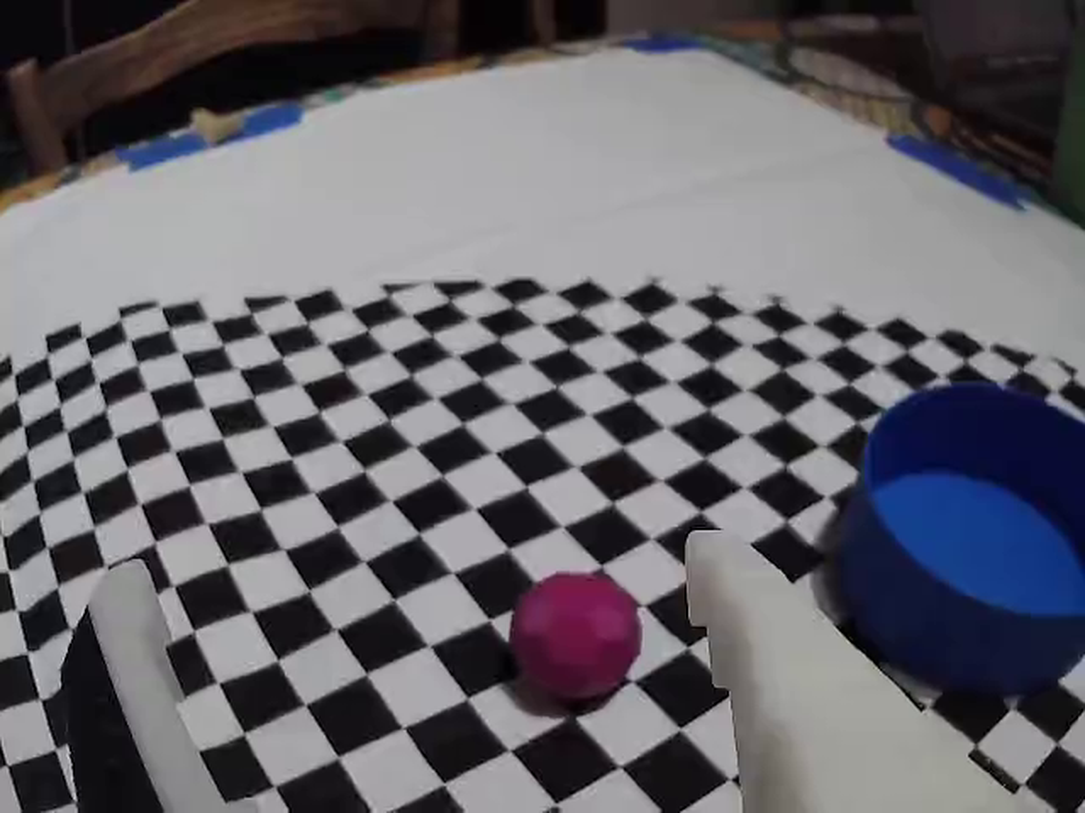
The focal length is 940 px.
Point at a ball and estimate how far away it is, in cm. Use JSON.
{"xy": [578, 632], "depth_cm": 22.3}
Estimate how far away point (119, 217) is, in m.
0.456
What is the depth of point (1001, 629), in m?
0.221
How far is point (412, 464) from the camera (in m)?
0.311
